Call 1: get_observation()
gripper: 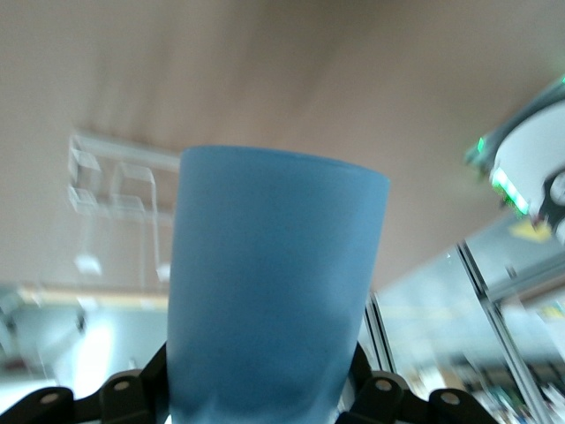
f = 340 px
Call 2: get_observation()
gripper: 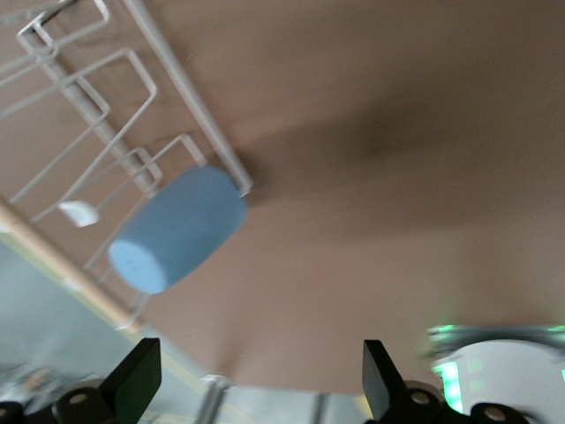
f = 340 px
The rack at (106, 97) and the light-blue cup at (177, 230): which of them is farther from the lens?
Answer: rack
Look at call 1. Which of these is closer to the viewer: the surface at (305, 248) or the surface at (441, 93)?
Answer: surface at (305, 248)
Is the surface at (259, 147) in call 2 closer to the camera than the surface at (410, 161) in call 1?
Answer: Yep.
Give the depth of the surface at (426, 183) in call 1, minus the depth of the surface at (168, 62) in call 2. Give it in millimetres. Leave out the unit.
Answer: 281
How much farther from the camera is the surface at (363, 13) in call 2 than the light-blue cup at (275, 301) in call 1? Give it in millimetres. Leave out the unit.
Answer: 143
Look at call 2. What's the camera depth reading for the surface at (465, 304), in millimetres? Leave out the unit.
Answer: 431
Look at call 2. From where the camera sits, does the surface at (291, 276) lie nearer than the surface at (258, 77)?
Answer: Nope.
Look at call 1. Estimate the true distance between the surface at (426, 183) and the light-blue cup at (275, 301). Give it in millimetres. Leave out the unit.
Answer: 548
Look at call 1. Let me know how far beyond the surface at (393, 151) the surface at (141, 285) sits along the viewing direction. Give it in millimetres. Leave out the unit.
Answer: 262
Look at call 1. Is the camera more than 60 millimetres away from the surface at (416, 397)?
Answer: Yep.
